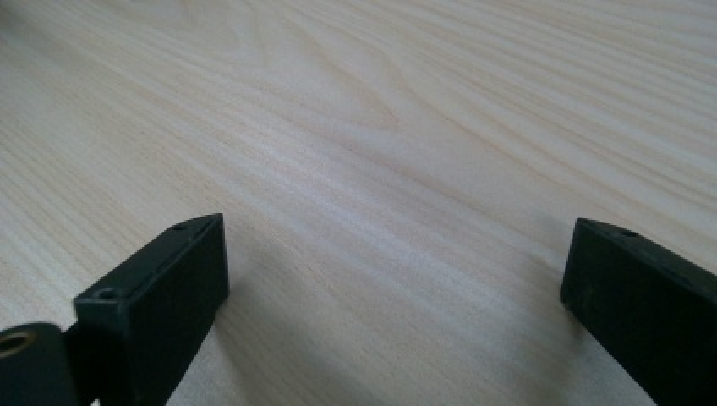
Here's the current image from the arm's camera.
**Question:** Is the separation between the spot at pixel (420, 247) and the camera under 6 centimetres?
**Answer:** No

**Question:** Is the separation between the spot at pixel (212, 340) and the camera under 14 centimetres?
**Answer:** Yes

**Question:** Is the separation between the spot at pixel (85, 104) and the camera under 8 centimetres?
**Answer:** No

**Question:** Is the separation between the spot at pixel (496, 293) and the camera under 20 centimetres?
**Answer:** Yes

